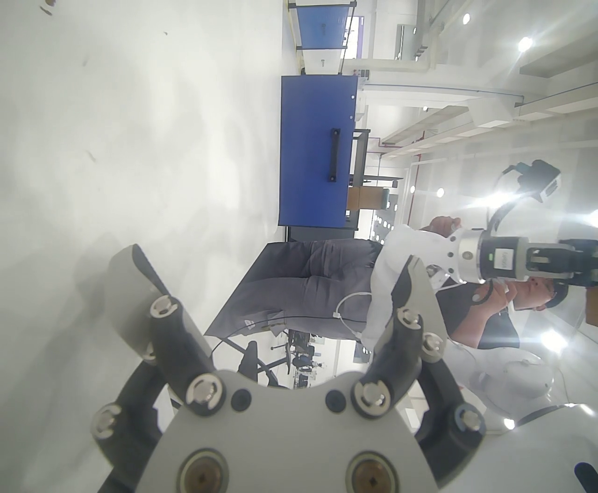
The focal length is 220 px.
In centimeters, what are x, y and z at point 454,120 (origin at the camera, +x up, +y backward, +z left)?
(309.4, -524.3, -402.3)

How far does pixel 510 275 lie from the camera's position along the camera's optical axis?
25.3 centimetres

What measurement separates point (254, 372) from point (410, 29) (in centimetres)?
675.8

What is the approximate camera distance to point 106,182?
0.101 metres

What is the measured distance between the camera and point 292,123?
1.810 feet

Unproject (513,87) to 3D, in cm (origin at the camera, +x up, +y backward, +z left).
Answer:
(297.8, -374.3, -417.9)

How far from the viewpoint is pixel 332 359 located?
222.01 inches

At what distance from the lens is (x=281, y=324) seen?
79.6cm

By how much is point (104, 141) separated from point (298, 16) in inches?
192.21

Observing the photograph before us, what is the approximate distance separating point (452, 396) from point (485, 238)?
1.002 feet

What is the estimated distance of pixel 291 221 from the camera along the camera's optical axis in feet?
2.069

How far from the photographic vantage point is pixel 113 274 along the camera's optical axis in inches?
3.45

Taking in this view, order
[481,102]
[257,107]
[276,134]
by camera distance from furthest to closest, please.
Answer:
[481,102], [276,134], [257,107]

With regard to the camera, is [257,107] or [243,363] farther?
[243,363]

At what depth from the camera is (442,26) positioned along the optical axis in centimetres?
386.1

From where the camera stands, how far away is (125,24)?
98mm

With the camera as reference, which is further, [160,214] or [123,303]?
[160,214]

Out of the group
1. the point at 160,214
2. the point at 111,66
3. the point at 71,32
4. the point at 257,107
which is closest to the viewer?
the point at 71,32

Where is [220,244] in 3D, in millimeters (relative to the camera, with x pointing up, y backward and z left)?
(2, -239, 75)

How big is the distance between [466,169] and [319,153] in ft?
21.253

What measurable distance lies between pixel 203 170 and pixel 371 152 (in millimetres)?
7755

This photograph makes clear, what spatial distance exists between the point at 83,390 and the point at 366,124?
729.1cm
